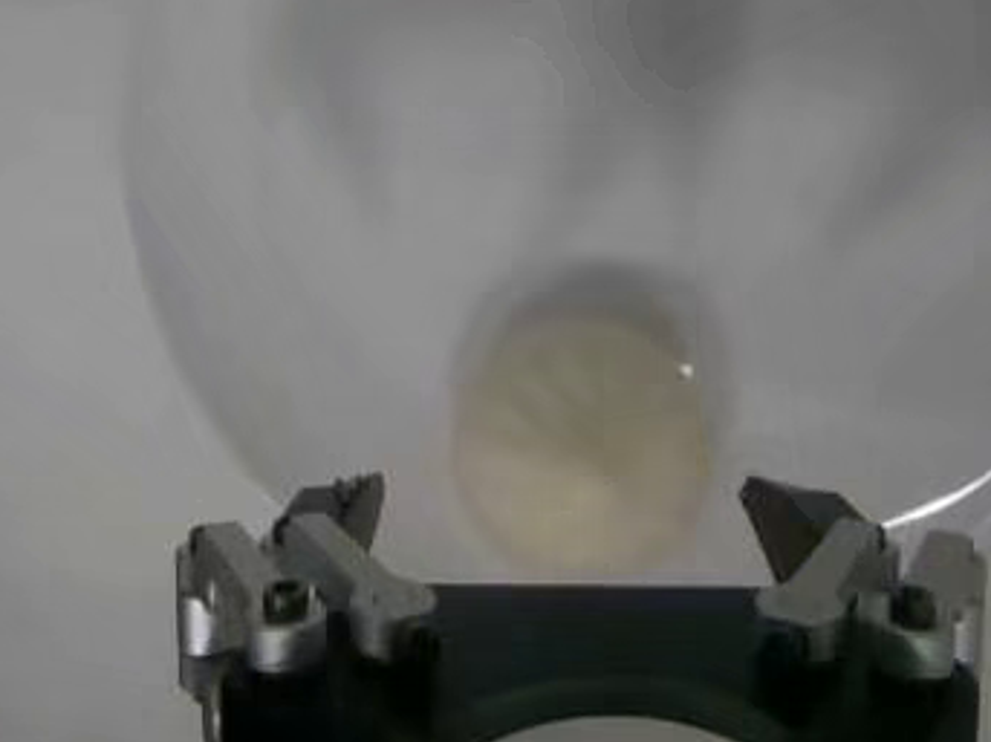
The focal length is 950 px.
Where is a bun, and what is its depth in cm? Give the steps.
Position in the image: (587, 440)
Edges: (577, 566), (590, 297)
Apparent span = √((590 - 577)² + (566 - 297)²) = 269 px
Real span ≈ 8.9 cm
Distance = focal length · real span / apparent span = 950 · 8.9 / 269 = 31.4 cm
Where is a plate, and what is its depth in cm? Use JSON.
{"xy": [801, 114], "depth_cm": 29.8}
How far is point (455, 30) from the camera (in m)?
0.291
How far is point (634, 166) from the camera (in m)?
0.300
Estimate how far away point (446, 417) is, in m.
0.309
